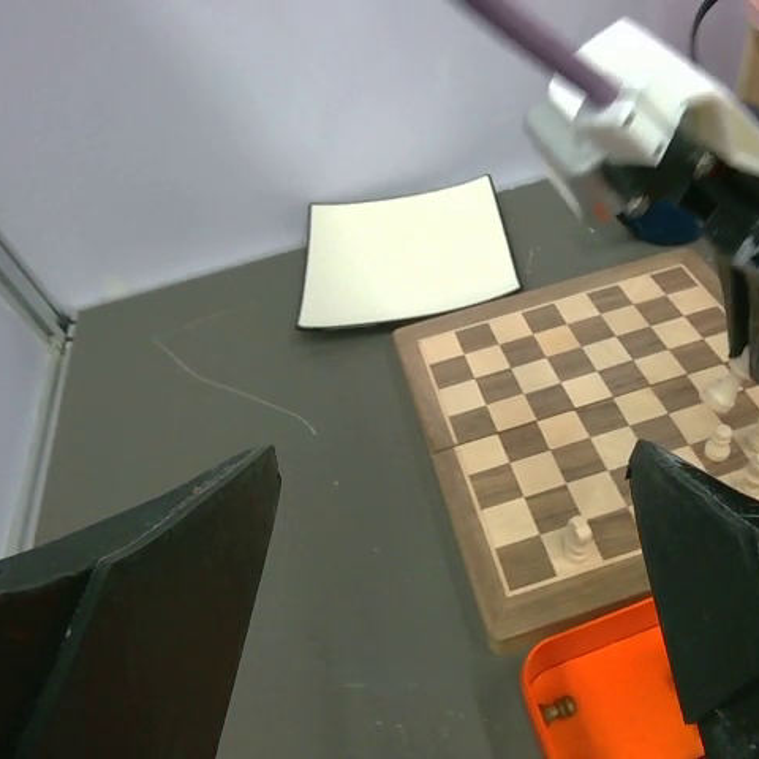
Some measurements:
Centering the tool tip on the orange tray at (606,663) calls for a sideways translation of 93 mm right.
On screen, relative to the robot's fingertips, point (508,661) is lower.
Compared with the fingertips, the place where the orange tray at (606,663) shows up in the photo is lower.
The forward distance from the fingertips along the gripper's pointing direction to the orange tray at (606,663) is 26 mm.
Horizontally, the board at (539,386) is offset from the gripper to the right.
